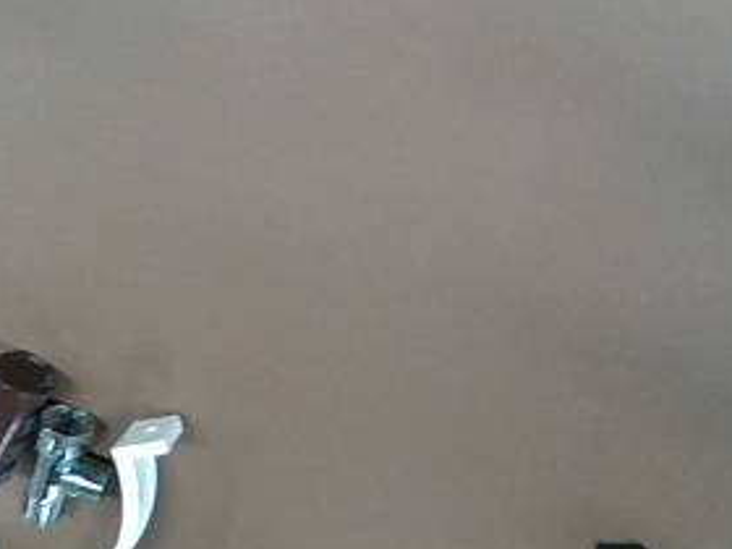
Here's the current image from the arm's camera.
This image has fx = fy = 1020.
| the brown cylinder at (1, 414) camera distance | 0.457 m |
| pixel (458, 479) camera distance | 0.474 m |
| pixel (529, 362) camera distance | 0.448 m |
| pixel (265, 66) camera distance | 0.411 m |
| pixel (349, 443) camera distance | 0.472 m |
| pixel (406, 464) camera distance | 0.473 m |
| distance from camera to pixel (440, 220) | 0.428 m |
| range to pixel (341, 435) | 0.471 m |
